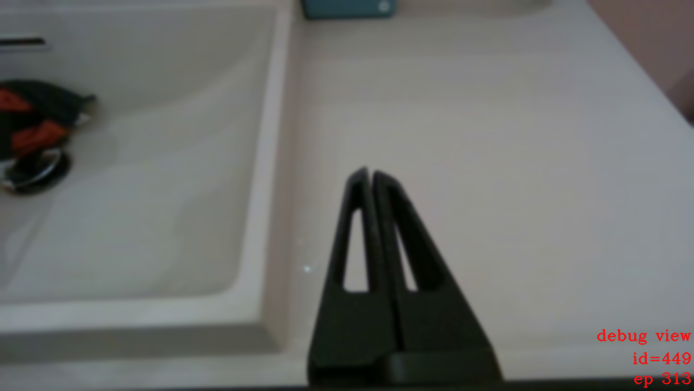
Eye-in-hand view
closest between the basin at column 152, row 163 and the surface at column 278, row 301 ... The surface at column 278, row 301.
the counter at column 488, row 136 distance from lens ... 33.1 cm.
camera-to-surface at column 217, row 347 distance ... 21.2 cm.
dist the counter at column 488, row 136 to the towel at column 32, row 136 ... 46.8 cm.
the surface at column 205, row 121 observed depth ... 39.2 cm.
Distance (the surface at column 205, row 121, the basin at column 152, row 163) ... 7.3 cm.
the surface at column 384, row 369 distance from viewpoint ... 6.3 cm.
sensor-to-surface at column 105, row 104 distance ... 41.5 cm.
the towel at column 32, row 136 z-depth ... 36.5 cm.
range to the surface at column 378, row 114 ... 34.7 cm.
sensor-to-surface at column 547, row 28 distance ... 42.1 cm.
